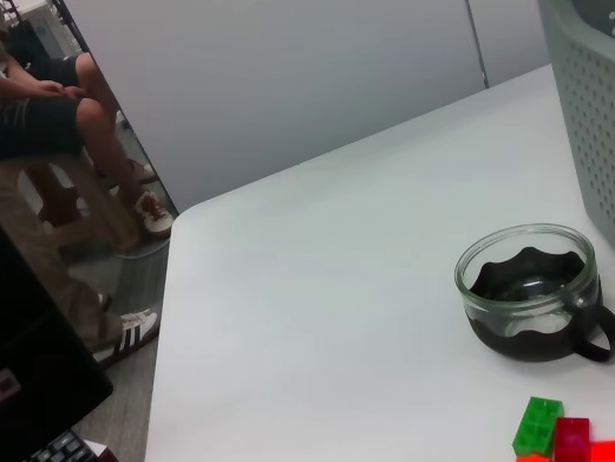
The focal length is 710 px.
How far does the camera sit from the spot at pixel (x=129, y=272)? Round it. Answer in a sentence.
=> It's roughly 228 cm from the lens.
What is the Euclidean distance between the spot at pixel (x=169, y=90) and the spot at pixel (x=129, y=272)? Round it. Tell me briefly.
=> Roughly 152 cm.
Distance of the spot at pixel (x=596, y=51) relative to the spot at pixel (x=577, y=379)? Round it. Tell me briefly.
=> About 17 cm apart.
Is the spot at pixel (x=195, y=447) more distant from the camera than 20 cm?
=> Yes.
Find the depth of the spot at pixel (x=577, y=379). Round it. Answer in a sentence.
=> It's roughly 37 cm from the lens.
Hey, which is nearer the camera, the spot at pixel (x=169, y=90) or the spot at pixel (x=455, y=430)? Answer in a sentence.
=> It looks like the spot at pixel (x=455, y=430) is nearer.
